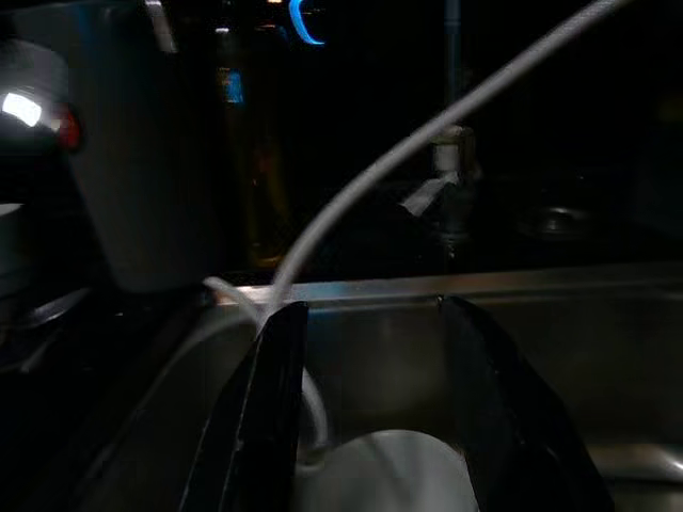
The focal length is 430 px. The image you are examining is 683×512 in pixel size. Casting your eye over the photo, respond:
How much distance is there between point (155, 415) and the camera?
312 mm

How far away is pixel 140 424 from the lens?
29.6 cm

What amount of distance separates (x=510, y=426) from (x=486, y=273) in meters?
0.345

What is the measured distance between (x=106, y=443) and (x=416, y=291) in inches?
10.55

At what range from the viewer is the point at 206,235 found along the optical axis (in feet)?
1.330

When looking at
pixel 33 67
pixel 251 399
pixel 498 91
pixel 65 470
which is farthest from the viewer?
pixel 33 67

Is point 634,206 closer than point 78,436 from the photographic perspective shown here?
No

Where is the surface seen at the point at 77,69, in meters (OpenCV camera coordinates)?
(-0.195, -0.130, 0.319)

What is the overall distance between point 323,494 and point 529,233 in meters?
0.313

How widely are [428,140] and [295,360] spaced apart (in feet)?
0.785

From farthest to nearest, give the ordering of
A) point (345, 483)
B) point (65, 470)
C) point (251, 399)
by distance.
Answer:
point (345, 483), point (65, 470), point (251, 399)

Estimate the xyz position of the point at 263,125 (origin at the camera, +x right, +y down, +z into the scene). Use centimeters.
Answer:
(-6.7, -10.6, 38.0)

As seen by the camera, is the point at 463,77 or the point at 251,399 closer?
the point at 251,399

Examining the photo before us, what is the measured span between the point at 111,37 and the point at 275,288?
22.3 centimetres

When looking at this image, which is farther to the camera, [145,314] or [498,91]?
[145,314]

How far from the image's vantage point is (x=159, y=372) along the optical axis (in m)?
0.334

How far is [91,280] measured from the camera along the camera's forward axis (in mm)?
435

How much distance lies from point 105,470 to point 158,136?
0.245 m

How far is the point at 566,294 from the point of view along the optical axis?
14.90 inches

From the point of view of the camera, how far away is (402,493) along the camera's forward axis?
0.378 meters

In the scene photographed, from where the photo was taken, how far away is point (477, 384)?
0.267ft

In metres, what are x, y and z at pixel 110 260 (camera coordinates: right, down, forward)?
(-0.213, 0.015, 0.399)

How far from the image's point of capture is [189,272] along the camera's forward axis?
0.399 meters
